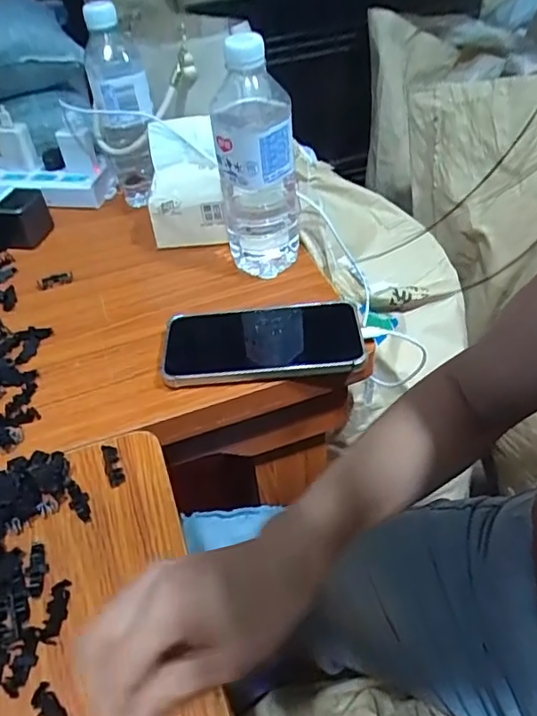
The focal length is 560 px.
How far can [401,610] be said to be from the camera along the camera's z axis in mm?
466

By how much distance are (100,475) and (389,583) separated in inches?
10.08

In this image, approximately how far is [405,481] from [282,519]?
0.290 feet

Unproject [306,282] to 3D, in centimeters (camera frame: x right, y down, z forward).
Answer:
(3.7, -7.5, 55.5)

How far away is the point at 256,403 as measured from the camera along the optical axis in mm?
468

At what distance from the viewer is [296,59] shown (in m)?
1.152

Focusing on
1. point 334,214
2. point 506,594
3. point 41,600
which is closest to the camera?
point 41,600

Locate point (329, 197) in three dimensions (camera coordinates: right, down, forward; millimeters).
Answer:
(83, -219, 766)

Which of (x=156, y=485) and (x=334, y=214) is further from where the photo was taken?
(x=334, y=214)

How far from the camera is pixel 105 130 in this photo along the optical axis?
0.619 metres

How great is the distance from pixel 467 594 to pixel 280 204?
364 mm

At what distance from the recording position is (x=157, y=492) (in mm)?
394

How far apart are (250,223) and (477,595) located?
1.209 feet

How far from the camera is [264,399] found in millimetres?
468

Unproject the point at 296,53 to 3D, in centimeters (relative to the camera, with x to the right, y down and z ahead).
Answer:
(5.7, -62.2, 114.5)

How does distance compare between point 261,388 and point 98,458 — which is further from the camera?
point 261,388

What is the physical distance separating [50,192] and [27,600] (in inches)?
19.87

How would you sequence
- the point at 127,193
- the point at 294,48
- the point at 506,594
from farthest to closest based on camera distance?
1. the point at 294,48
2. the point at 127,193
3. the point at 506,594

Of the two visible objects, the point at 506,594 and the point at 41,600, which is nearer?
the point at 41,600

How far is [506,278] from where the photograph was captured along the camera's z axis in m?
0.952

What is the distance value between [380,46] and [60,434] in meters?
1.036

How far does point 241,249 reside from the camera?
0.573m

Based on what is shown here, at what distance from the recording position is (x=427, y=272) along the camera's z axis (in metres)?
0.770
